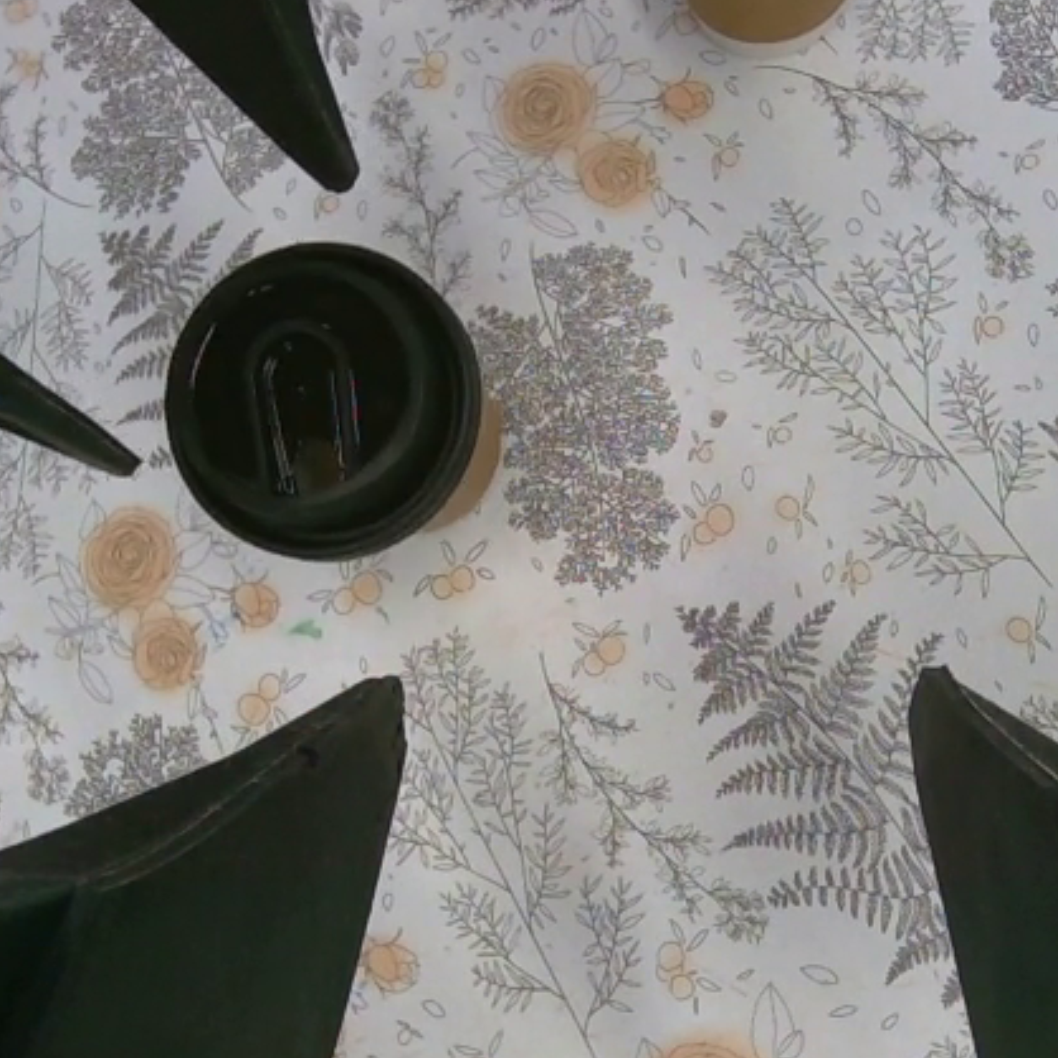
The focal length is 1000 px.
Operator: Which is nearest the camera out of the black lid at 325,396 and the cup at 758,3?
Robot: black lid
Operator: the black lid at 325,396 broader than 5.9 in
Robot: nope
